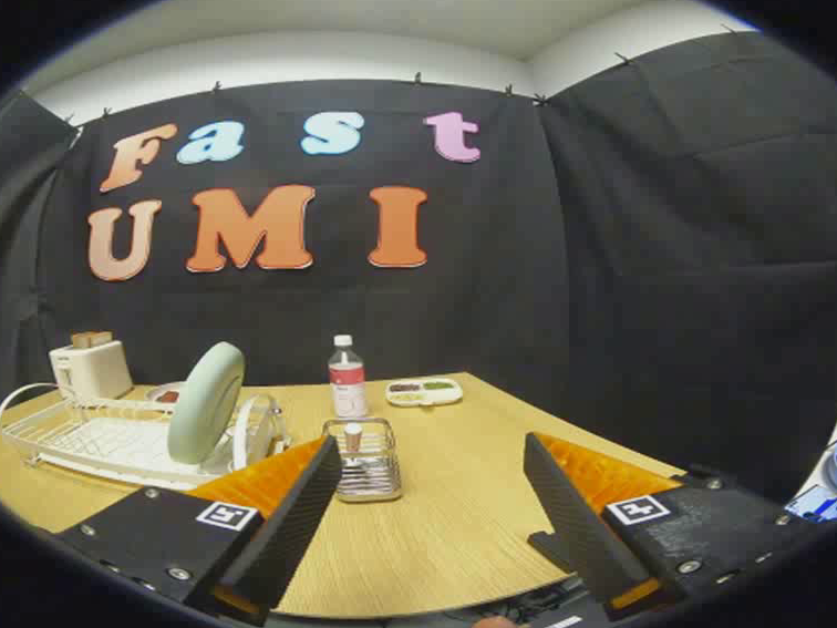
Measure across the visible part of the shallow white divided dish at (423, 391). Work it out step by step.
Actual size ≈ 16.2 cm
Edges: (385, 392), (463, 392)
Size in pixels = 463 - 385 = 78 px
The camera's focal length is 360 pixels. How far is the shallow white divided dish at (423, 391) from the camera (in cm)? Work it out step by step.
Depth = focal length * actual size / size in pixels = 360 * 16.2 / 78 = 74.8 cm
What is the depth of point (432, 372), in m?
0.965
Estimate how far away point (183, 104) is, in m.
0.776
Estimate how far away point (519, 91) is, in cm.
134.8
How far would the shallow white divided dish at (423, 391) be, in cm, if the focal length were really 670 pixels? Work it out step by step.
Depth = focal length * actual size / size in pixels = 670 * 16.2 / 78 = 139.2 cm
